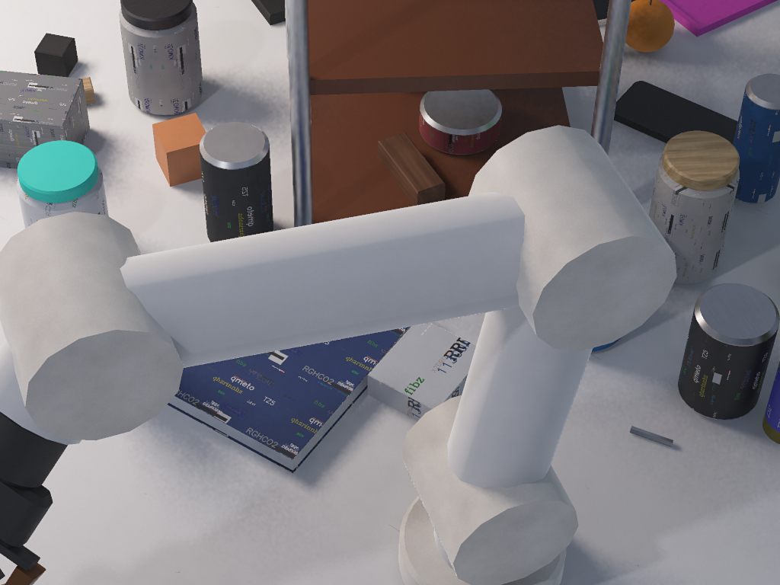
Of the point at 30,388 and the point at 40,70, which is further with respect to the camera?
the point at 40,70

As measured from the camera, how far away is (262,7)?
6.209ft

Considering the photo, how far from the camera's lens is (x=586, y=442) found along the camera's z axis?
148.9 cm

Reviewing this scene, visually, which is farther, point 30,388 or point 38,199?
point 38,199

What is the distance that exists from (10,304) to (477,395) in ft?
1.129

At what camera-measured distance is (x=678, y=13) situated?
6.242 ft

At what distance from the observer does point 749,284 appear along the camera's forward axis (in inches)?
64.01

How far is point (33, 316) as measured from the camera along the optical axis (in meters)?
1.078

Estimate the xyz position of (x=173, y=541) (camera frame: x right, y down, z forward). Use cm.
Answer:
(-18.3, 21.1, 140.9)

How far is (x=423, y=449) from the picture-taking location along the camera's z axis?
4.313ft

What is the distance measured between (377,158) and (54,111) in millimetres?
330

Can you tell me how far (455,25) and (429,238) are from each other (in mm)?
519

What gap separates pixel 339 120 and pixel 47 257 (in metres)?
0.694

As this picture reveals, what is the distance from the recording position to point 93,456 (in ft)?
4.820

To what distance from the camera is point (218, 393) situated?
1.495 meters

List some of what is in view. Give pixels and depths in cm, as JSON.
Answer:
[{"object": "block", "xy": [55, 55], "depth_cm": 179.8}]

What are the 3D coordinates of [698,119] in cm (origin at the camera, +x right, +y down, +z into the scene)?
(33.0, -18.5, 178.0)
